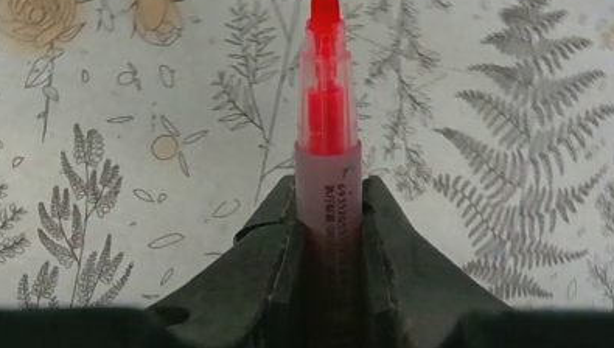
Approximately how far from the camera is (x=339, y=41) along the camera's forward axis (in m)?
0.100

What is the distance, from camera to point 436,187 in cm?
29.1

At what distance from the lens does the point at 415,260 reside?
9.6cm

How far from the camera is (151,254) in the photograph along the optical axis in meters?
0.252

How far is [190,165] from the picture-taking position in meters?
0.250

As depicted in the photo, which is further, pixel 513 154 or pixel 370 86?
pixel 513 154

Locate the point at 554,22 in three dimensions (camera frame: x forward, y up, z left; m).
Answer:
(0.295, 0.069, -0.113)

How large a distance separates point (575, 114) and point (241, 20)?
16.7 cm

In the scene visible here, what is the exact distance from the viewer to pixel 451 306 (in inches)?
3.13

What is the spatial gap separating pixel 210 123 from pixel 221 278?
0.534ft

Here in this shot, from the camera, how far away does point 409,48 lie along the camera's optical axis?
0.272 m

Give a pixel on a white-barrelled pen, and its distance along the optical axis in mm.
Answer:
[325,140], 105 mm

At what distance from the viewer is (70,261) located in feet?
0.796

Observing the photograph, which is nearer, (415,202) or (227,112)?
(227,112)

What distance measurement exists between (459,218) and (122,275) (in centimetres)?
14.4

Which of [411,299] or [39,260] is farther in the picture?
[39,260]

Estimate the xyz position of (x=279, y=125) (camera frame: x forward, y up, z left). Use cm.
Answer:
(25.9, 1.9, 1.0)

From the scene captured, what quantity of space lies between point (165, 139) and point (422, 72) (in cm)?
10.8
